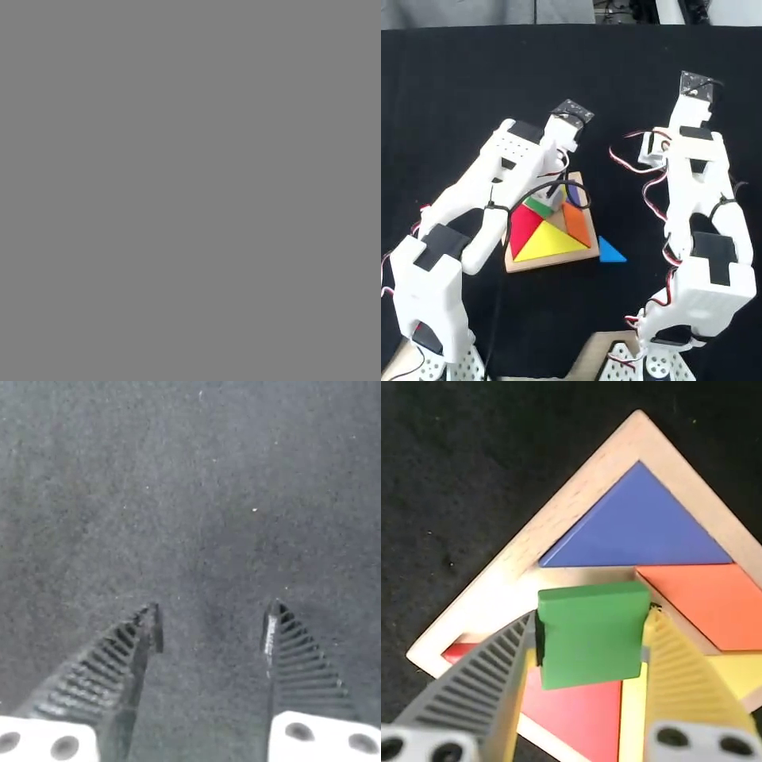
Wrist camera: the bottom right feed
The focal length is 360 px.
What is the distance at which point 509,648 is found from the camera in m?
0.106

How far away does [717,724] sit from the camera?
0.263ft

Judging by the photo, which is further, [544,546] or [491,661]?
[544,546]

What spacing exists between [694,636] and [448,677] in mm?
91

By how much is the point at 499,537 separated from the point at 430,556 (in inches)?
0.97

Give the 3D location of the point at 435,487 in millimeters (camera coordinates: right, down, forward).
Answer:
(-43, -26, 113)

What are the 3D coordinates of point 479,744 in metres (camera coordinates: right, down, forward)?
(-0.018, 0.035, 0.072)

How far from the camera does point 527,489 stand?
0.114 meters

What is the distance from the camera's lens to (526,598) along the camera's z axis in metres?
0.132

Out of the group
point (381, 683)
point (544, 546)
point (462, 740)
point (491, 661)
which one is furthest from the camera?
point (381, 683)

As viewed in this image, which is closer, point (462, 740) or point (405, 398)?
point (462, 740)

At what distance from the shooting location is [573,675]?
4.90 inches

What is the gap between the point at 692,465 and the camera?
11.4 centimetres

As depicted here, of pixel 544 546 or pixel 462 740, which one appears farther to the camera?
pixel 544 546

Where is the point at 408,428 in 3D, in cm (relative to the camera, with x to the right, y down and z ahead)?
(-4.8, -4.2, 10.6)

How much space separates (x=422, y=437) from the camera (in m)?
0.107

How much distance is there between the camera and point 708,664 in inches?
3.96

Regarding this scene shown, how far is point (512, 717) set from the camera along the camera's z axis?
0.304 feet

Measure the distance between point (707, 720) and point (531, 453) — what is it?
8.5 centimetres

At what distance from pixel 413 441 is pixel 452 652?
7.7cm

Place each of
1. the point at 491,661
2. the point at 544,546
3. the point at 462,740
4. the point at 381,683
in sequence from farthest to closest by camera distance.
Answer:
the point at 381,683, the point at 544,546, the point at 491,661, the point at 462,740

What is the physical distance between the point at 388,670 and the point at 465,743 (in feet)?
0.287
